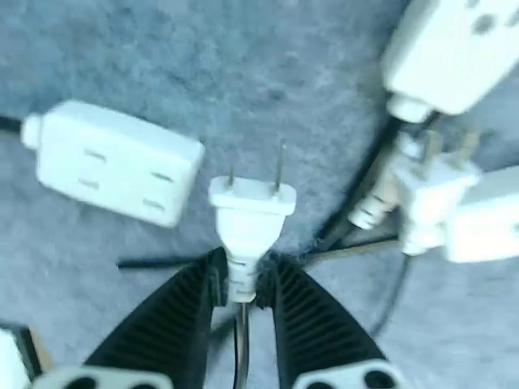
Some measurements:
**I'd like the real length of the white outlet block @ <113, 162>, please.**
Along its longest axis, the white outlet block @ <113, 162> measures 6 centimetres.

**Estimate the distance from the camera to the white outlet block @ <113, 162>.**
Judging by eye, the white outlet block @ <113, 162> is 12 centimetres from the camera.

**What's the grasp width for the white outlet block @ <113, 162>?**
Width-wise, the white outlet block @ <113, 162> comes in at 3 centimetres.

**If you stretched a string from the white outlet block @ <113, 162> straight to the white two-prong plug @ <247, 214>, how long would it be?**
Taking depth into account, the white outlet block @ <113, 162> and the white two-prong plug @ <247, 214> are 5 centimetres apart.

